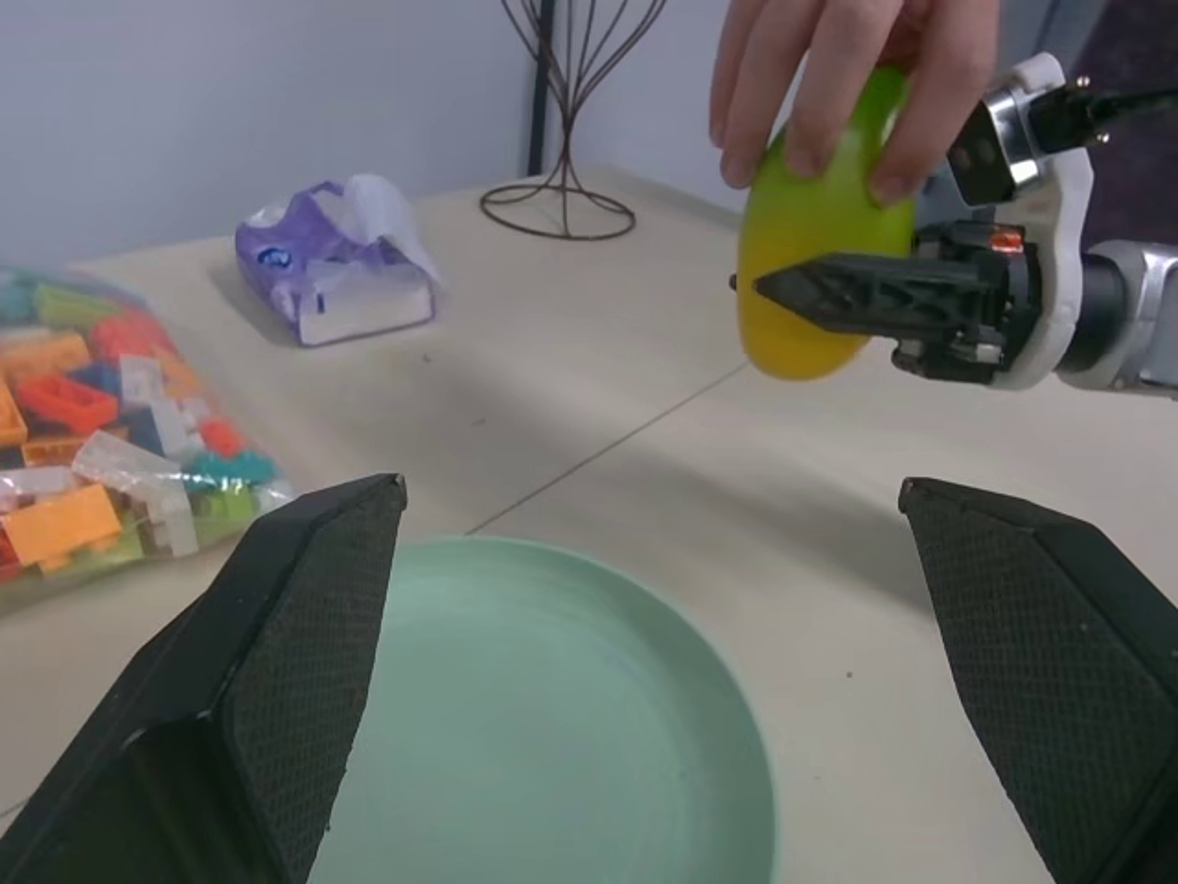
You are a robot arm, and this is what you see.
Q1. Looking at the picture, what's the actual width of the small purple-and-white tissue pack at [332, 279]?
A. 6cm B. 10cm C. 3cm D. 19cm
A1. B

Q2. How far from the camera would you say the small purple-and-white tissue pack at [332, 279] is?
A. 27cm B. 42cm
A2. B

